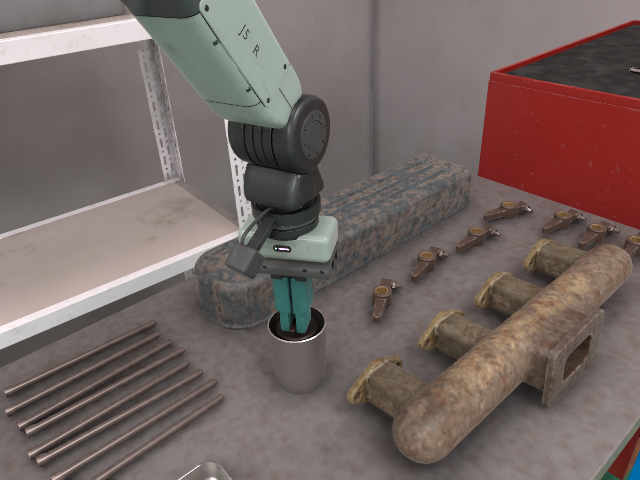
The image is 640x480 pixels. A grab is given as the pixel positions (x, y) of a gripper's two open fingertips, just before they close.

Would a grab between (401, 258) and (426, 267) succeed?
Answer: No

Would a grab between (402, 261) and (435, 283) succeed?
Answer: Yes

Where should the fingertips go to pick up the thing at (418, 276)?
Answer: [[410, 260], [436, 273]]

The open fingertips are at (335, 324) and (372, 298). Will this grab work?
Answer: No

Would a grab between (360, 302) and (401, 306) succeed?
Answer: Yes

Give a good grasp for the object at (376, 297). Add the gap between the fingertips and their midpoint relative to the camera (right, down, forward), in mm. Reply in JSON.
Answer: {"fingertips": [[366, 309], [399, 308]], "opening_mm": 46, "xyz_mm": [88, 97, 768]}

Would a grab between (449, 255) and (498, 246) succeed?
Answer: No

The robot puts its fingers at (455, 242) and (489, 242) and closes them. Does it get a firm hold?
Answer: Yes

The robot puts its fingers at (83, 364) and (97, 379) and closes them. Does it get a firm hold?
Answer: Yes

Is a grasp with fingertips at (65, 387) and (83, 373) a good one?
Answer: No

